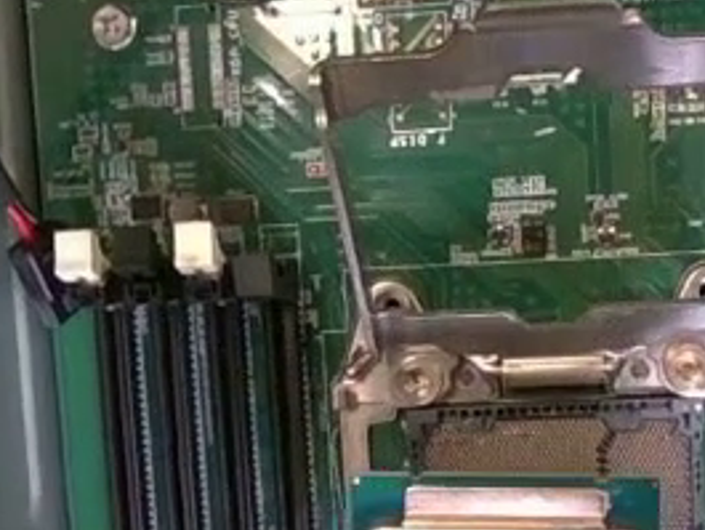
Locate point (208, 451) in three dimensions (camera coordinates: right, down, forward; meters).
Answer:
(-0.026, 0.034, 0.191)

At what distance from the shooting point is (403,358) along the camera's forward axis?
0.181m

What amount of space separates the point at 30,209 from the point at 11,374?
2.9cm

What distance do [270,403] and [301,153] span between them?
0.045 meters

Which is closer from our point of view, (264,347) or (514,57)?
(514,57)

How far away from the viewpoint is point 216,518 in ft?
0.627

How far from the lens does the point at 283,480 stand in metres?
0.189

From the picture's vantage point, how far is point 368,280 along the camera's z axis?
0.614 feet

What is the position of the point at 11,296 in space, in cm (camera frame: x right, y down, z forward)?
(-5.9, 0.6, 18.8)

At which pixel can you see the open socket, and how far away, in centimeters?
(544, 454), 17.8 centimeters

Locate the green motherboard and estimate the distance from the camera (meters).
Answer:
[477,185], 0.184 meters

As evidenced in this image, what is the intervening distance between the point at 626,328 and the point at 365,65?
0.071 meters

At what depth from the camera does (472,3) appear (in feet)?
0.602

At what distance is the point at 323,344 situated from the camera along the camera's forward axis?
0.619ft

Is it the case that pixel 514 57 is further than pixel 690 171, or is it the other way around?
pixel 690 171

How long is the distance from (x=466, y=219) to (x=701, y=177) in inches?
1.61

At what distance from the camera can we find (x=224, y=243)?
19.1cm

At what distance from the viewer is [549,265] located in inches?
7.18
